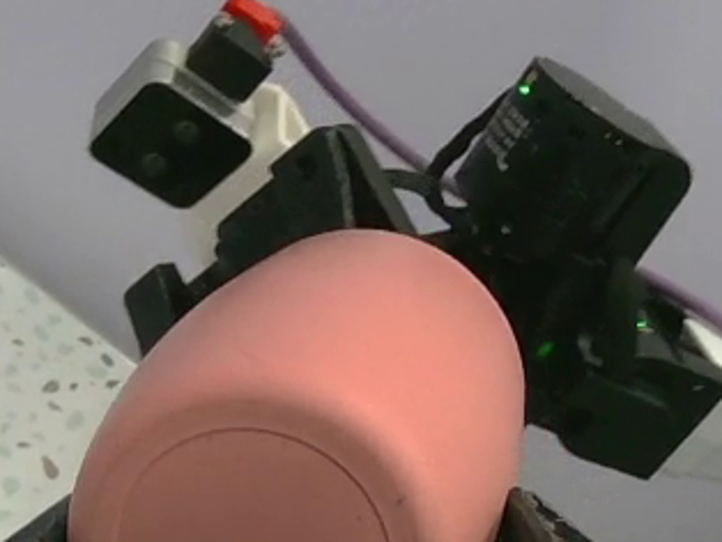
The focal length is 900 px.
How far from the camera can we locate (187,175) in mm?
300

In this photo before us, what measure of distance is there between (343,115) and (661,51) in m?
0.259

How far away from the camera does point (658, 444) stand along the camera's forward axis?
354mm

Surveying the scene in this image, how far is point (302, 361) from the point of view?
11.4 centimetres

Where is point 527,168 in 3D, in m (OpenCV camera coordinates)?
(0.055, -0.033, 0.303)

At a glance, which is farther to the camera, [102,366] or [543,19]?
[102,366]

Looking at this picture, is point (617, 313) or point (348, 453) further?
point (617, 313)

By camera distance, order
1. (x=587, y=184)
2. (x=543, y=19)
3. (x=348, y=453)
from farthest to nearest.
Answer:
(x=543, y=19)
(x=587, y=184)
(x=348, y=453)

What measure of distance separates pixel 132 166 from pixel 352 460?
211 millimetres

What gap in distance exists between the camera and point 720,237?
2.424ft

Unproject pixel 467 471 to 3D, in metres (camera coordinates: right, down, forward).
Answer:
(0.015, 0.027, 0.120)

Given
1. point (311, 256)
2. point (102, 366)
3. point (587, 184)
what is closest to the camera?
point (311, 256)

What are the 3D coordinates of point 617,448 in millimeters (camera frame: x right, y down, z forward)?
(102, 71, 352)

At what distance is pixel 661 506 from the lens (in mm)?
845

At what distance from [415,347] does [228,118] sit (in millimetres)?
176

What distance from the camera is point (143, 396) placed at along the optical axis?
0.114 metres

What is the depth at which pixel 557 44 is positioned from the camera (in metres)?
0.720

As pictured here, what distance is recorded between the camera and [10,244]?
88.8cm

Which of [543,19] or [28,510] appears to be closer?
[28,510]

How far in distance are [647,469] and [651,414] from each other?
32 mm

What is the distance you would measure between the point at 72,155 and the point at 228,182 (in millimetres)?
596

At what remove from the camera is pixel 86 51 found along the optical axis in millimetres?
806

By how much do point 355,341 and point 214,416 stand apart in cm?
2.3
